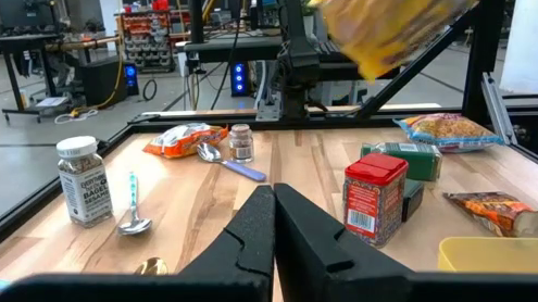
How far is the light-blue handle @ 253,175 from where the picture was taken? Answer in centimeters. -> 55 cm
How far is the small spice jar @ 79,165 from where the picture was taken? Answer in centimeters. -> 43 cm
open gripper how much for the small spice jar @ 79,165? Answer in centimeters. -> 5 cm
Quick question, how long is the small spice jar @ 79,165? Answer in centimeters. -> 11 cm
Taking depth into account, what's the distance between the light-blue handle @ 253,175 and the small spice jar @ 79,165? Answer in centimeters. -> 25 cm
